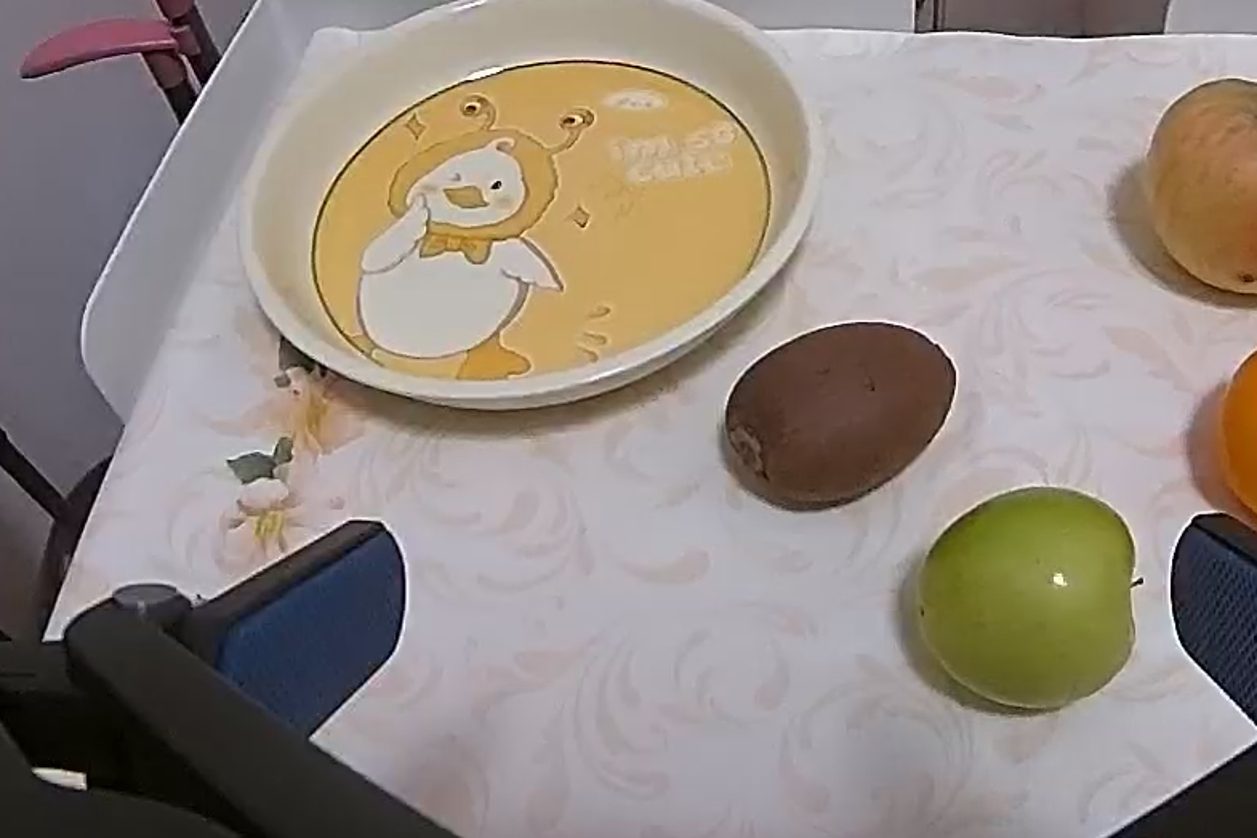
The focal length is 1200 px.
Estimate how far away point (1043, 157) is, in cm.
43.8
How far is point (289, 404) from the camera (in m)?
0.369
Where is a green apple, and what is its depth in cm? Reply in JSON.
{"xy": [1030, 577], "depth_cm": 27.3}
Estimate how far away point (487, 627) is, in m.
0.318
